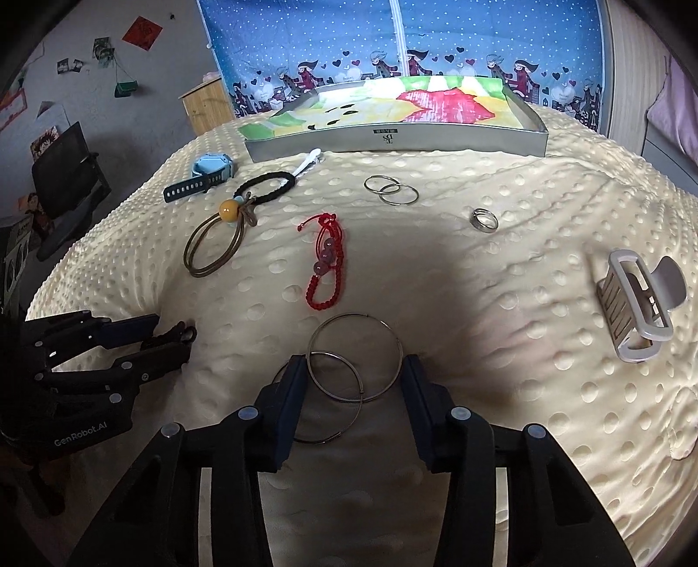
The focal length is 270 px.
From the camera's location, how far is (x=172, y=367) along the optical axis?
123 millimetres

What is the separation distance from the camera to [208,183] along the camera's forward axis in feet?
0.808

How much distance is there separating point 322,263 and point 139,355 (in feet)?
0.383

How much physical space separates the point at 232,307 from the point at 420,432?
0.382 feet

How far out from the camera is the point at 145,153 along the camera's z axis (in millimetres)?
1441

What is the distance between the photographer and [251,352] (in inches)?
4.84

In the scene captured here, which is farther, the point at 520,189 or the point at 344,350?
the point at 520,189

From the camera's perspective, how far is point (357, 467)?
0.087 meters

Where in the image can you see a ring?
(483, 219)

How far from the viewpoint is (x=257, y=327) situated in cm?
13.1

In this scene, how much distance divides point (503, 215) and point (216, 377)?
20.6cm

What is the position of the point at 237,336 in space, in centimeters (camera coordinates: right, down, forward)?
(-5.9, 2.2, 13.0)

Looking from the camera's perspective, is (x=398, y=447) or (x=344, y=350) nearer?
(x=398, y=447)

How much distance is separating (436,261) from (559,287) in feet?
0.246

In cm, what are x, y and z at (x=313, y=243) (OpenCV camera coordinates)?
(-2.2, -3.0, 15.7)

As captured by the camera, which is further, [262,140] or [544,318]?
[262,140]

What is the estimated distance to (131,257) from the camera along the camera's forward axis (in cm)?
20.4

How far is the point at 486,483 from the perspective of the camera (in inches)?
1.75
